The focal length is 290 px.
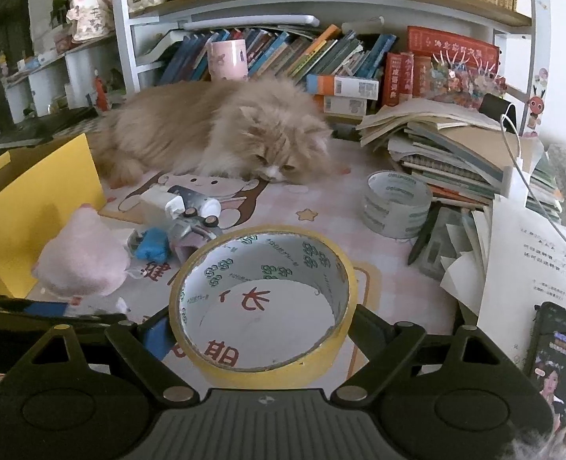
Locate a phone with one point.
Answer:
(560,350)

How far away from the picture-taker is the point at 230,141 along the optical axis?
408 millimetres

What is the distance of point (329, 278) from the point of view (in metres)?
0.139

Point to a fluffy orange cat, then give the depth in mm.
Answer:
(220, 132), 421 mm

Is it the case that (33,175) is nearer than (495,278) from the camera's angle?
No

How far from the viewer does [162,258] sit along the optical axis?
0.282 m

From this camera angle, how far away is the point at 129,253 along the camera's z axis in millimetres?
297

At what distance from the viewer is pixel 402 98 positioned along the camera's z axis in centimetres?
57.1

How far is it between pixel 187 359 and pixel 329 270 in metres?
0.140

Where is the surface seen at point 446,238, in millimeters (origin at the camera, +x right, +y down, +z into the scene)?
(180, 8, 289)

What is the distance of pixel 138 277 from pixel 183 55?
2.130 feet

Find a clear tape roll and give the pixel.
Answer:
(396, 204)

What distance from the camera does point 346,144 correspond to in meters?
0.535

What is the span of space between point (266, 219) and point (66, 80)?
1.452 metres

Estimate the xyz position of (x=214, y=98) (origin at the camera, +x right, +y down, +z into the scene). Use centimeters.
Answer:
(-11.7, -23.1, 47.2)

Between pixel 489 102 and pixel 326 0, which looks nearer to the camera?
pixel 489 102

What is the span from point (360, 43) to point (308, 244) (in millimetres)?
569

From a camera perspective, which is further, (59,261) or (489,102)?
(489,102)

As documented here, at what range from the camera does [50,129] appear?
74.0 centimetres

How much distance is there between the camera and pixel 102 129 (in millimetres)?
493

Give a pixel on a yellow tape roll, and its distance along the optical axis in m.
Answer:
(263, 303), 0.250 m
